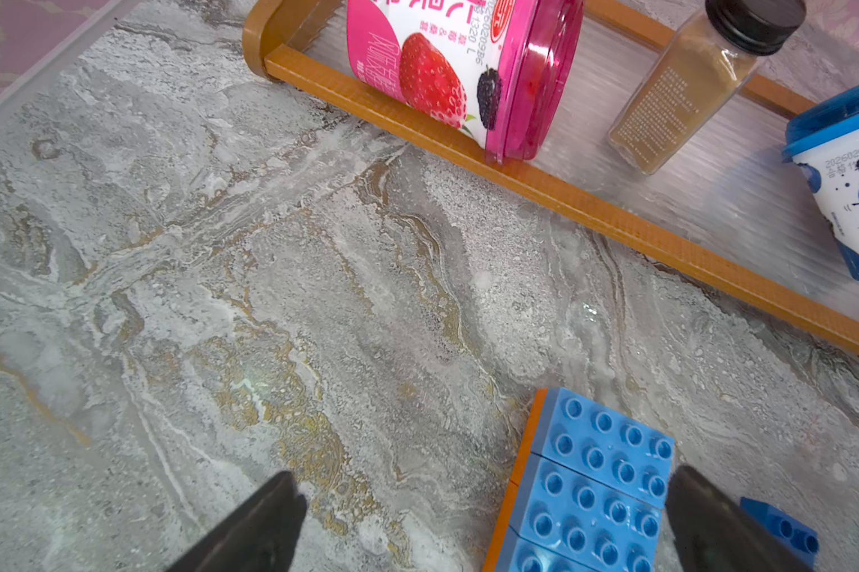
Cutting the print down the middle and keeping only the left piece, would you still have most of the spice bottle at column 751, row 16? no
To hold on to the spice bottle at column 751, row 16 for as long as possible while panning, which way should the camera go, left or right? right
